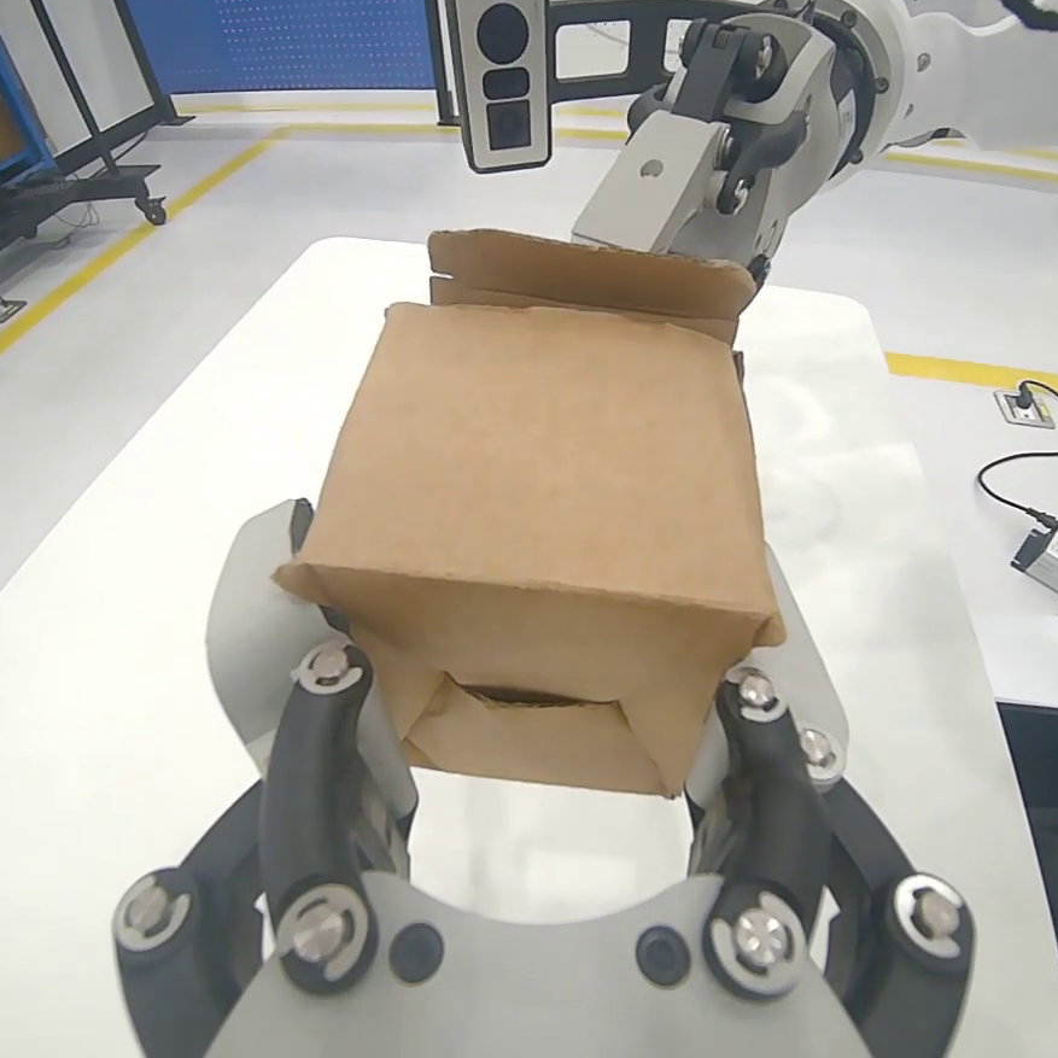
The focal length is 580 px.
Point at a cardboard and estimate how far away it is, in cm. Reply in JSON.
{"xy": [538, 543], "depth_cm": 9.1}
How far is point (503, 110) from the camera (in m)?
0.209
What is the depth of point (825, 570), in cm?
36.6
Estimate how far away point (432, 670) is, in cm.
10.8
